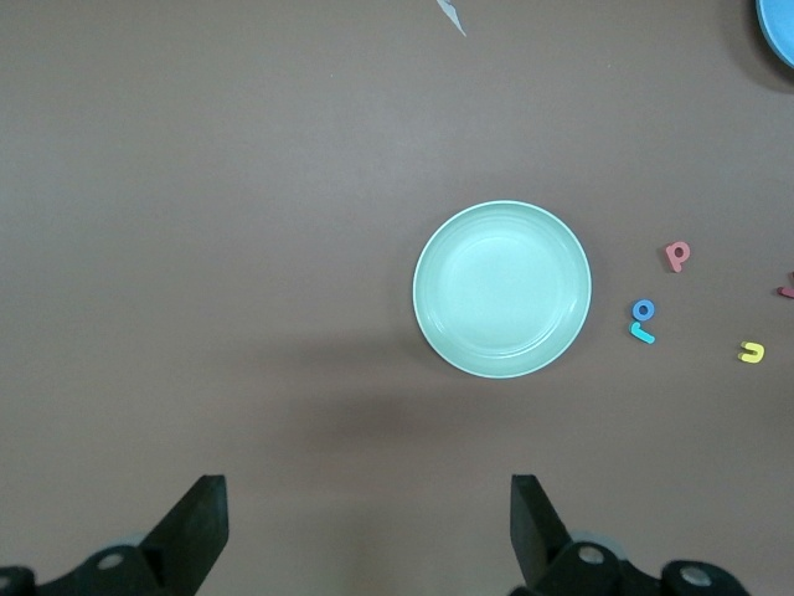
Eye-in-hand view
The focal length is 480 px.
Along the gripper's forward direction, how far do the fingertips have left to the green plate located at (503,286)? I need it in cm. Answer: 39.2
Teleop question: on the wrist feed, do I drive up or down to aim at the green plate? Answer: up
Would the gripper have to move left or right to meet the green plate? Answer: right
